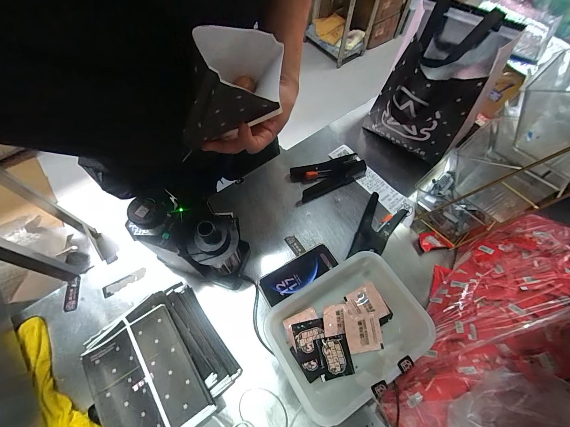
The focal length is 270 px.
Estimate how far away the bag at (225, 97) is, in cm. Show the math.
Endpoints: (198, 26), (198, 149)
True span ~ 15.0 cm
Span in the image = 149 - 26 = 123 px
Depth = focal length * true span / span in the image = 270 * 15.0 / 123 = 32.9 cm
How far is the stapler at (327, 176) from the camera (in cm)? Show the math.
Endpoints: (291, 181), (357, 154)
True span ~ 17.2 cm
Span in the image = sqrt((357 - 291)**2 + (181 - 154)**2) = 71 px
Depth = focal length * true span / span in the image = 270 * 17.2 / 71 = 65.4 cm
